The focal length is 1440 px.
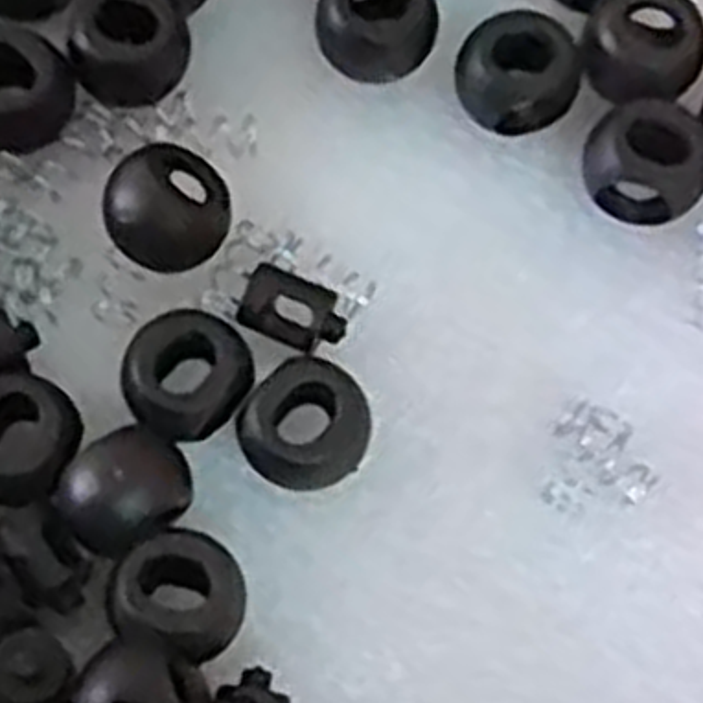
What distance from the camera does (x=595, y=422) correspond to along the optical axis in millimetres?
204

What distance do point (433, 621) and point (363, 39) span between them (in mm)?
86

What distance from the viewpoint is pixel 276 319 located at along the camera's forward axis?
20.5cm

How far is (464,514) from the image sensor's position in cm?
20.4

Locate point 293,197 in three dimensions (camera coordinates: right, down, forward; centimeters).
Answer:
(-0.9, -2.3, 21.5)

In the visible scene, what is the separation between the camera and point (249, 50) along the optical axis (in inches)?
8.76

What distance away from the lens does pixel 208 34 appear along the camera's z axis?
0.222m

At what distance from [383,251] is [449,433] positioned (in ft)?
0.095

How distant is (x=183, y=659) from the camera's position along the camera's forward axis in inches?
7.16

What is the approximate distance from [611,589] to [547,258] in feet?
0.162

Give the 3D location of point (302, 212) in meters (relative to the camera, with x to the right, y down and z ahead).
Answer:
(-0.007, -0.020, 0.215)

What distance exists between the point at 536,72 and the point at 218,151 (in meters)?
0.048

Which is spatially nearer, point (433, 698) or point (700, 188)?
point (433, 698)

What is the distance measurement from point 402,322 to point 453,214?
20mm

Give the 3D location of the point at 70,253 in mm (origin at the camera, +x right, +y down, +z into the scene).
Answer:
(-41, -14, 208)

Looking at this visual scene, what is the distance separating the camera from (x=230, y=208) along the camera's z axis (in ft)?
0.686

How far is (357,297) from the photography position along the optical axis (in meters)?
0.211

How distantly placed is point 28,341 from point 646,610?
0.306 feet

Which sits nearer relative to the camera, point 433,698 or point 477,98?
point 433,698

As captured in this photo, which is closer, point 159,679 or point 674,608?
point 159,679

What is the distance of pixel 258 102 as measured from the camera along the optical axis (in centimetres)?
22.0
